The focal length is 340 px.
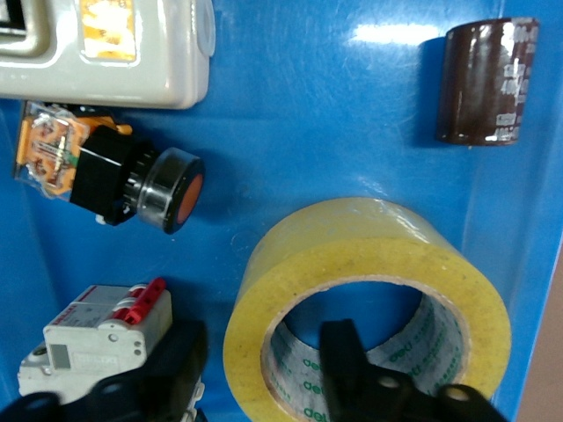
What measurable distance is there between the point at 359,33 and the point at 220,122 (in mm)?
69

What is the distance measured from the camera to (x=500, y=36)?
11.5 centimetres

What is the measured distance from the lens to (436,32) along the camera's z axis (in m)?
0.138

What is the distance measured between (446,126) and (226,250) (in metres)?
0.115

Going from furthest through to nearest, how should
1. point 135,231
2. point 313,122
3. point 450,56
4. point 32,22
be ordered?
point 135,231, point 313,122, point 450,56, point 32,22

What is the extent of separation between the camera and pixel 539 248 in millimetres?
139

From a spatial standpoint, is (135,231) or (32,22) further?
(135,231)

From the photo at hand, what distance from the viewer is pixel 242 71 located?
144mm

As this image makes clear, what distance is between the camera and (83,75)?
0.330 feet

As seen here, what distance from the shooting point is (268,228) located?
169 millimetres

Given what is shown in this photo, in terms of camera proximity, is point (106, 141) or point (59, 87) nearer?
point (59, 87)

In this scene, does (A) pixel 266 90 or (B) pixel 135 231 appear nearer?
(A) pixel 266 90

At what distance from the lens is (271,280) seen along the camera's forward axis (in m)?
0.123

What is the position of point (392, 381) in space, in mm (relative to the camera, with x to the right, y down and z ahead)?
(34, 52, 105)

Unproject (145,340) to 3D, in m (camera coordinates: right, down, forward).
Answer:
(-0.063, 0.057, 0.154)

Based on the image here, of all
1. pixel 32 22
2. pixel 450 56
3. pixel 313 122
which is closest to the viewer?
pixel 32 22

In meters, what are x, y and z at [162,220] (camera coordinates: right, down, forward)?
(-0.048, 0.002, 0.135)

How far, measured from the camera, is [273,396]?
0.144m

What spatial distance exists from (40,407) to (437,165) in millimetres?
169

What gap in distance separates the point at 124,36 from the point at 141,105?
0.020 metres

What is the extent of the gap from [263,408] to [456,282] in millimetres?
95

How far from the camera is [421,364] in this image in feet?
0.532

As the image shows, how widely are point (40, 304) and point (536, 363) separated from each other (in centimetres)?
27.3
